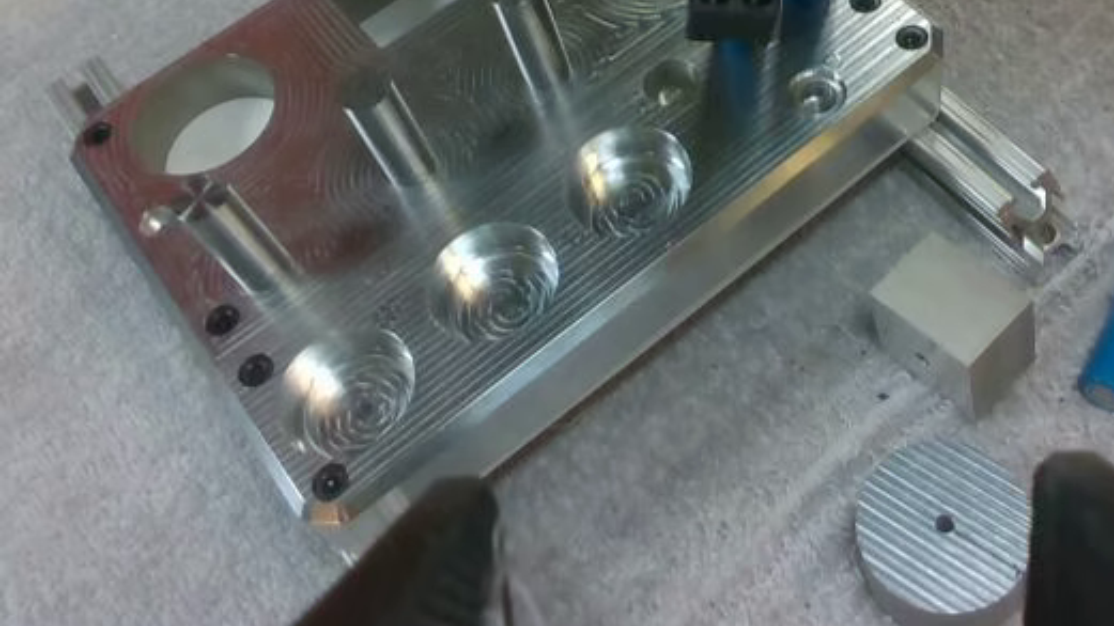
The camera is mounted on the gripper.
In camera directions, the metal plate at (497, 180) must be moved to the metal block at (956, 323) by 0.141 meters right, 0.042 meters down and 0.028 meters back.
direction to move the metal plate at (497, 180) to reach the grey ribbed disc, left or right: right
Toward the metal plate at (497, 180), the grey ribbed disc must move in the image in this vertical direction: up.
